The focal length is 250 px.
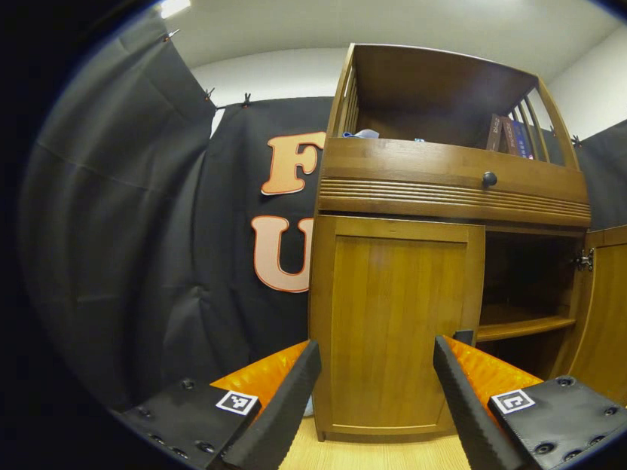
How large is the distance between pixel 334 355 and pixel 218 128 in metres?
1.130

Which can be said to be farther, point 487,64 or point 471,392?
point 487,64

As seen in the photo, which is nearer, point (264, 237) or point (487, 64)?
point (487, 64)

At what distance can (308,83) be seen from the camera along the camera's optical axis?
1.512m

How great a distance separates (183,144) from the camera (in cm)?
82.8

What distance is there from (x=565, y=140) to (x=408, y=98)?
530 mm

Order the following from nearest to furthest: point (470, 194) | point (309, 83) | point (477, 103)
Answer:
point (470, 194)
point (477, 103)
point (309, 83)

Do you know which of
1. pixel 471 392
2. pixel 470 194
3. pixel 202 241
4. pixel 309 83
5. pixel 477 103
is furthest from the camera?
pixel 309 83

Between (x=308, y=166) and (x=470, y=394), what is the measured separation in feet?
2.951

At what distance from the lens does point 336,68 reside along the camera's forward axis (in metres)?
1.476

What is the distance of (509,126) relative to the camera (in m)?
0.463

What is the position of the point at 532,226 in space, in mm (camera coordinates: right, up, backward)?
(361, 17, -280)

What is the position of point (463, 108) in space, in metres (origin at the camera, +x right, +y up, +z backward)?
(0.484, 0.508, -0.604)

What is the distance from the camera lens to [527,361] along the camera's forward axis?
0.365 metres

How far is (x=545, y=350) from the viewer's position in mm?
301

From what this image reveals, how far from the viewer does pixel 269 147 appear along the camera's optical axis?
93.9 cm

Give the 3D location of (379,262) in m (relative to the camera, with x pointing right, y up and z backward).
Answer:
(0.095, -0.046, -0.339)

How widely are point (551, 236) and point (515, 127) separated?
44.4 centimetres

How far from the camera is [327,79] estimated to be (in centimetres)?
147.0

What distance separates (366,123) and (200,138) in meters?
0.721

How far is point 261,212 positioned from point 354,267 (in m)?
0.631

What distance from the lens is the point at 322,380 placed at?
34.2 centimetres

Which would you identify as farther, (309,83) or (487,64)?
(309,83)
